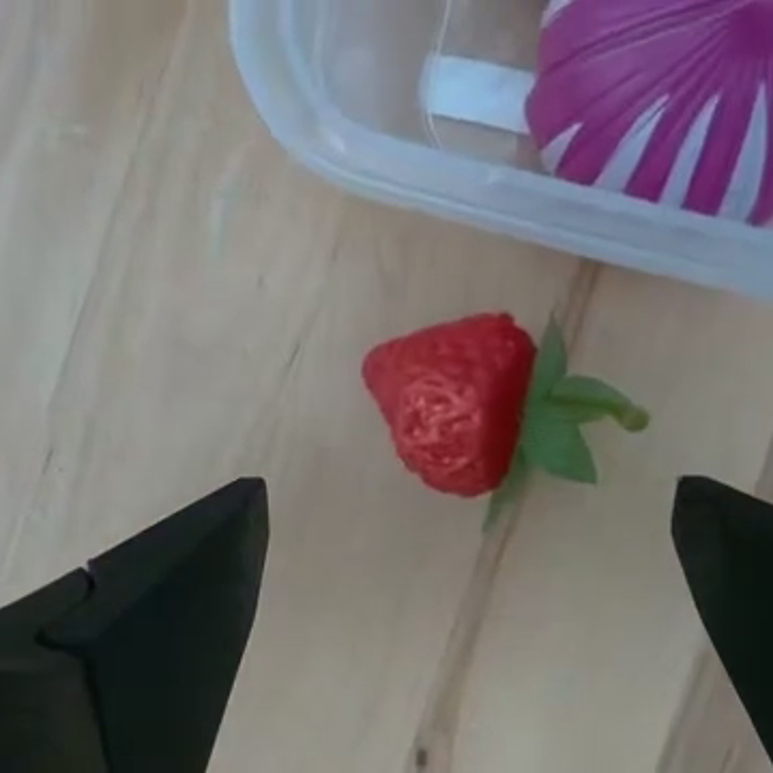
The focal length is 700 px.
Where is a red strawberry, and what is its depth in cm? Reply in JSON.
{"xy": [447, 374], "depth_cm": 11.4}
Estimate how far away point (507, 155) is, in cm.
13.9
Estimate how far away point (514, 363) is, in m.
0.119
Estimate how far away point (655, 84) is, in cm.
10.0
